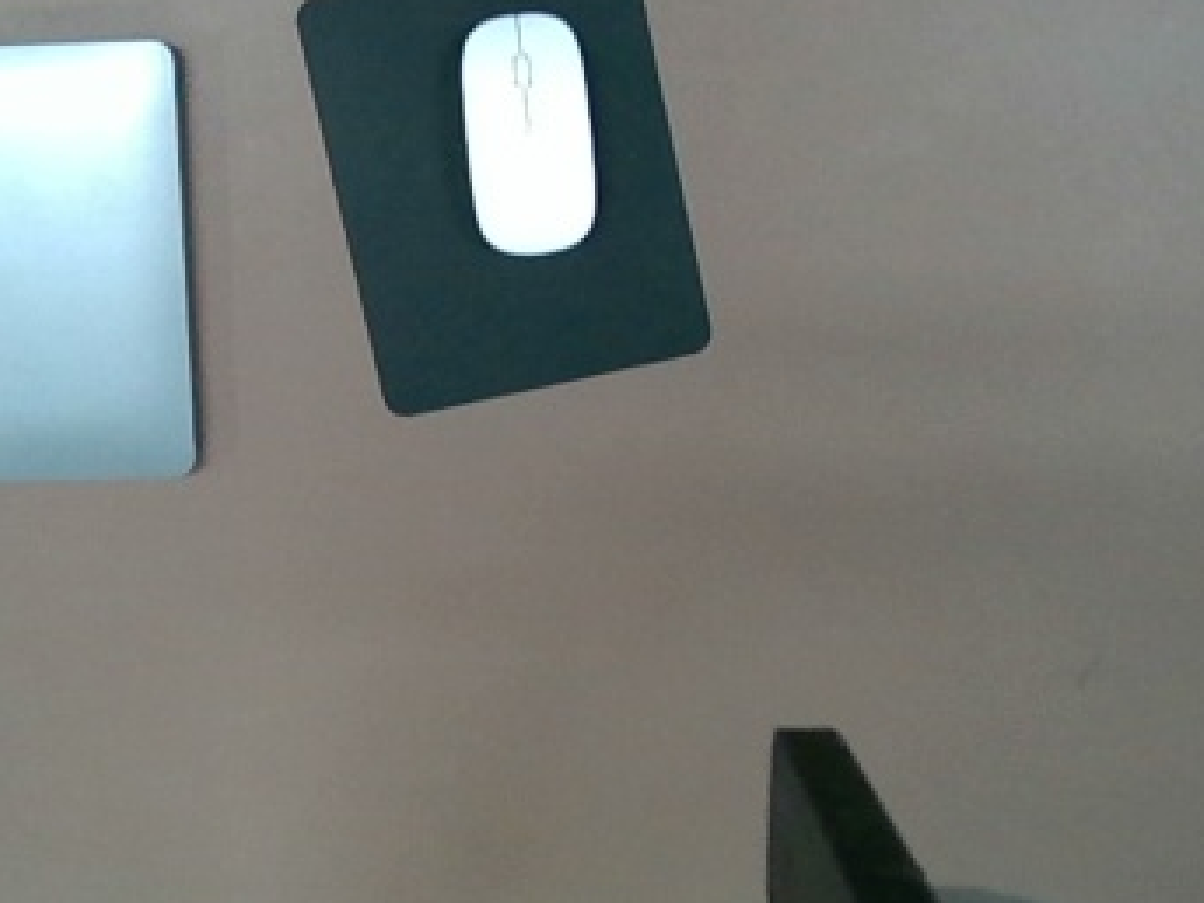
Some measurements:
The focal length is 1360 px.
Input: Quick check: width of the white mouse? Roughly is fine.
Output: I'd estimate 0.06 m.
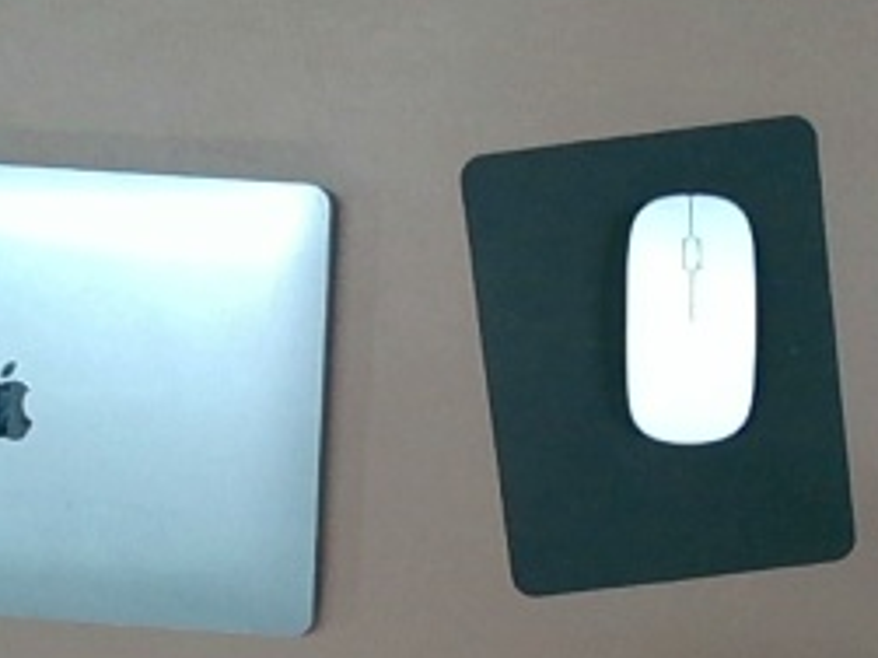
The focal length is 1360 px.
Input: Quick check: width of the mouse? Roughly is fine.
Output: I'd estimate 0.06 m.
